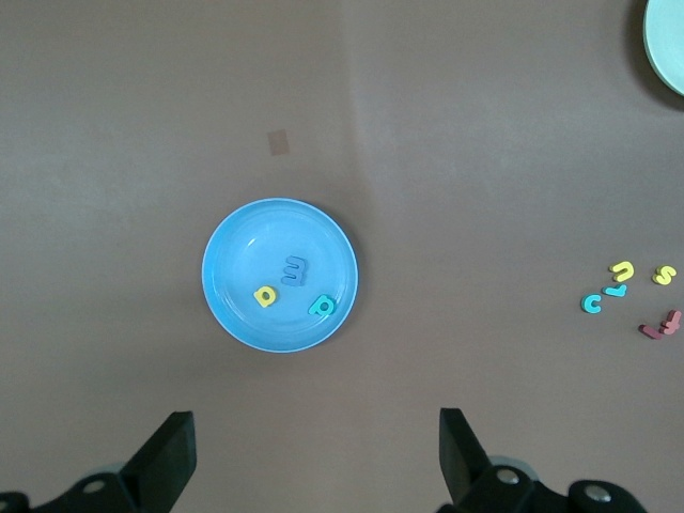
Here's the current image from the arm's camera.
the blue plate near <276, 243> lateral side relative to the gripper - left
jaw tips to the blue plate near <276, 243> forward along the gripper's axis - 0.377 m
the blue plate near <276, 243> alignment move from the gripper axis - left 0.080 m, up 0.053 m
